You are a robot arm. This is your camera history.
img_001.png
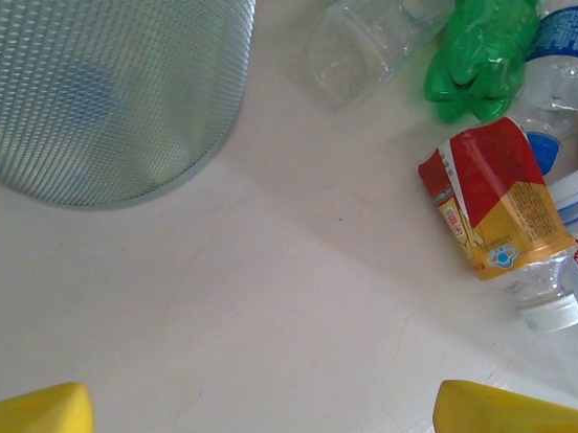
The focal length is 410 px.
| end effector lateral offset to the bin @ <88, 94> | left 0.068 m |
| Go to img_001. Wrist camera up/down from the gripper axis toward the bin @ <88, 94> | up |
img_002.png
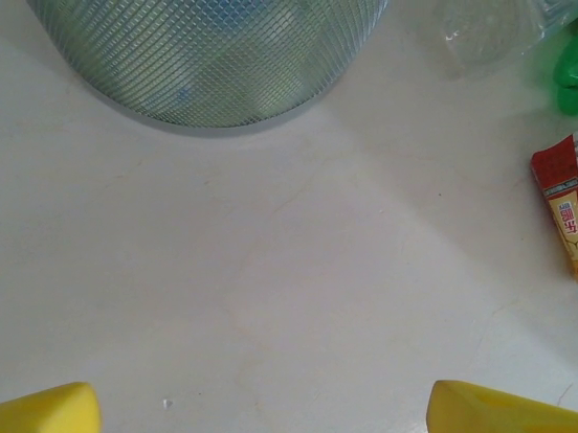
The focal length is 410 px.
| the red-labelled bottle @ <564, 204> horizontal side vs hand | right |
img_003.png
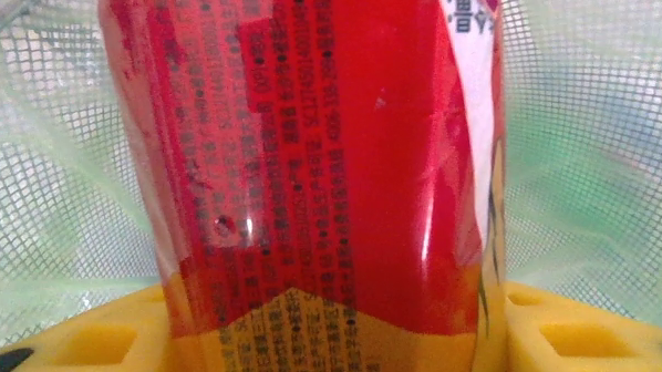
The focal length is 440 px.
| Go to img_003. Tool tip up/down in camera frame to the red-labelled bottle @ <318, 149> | up |
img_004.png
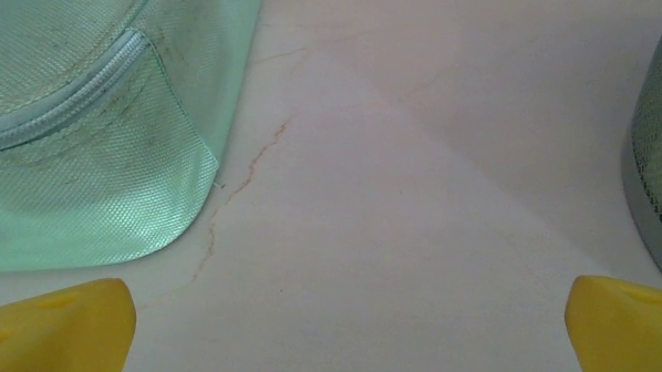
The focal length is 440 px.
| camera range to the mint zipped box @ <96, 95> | 0.141 m |
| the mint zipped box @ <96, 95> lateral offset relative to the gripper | left 0.082 m |
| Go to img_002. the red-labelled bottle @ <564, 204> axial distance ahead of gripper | 0.169 m |
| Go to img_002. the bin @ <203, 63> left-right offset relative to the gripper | left 0.026 m |
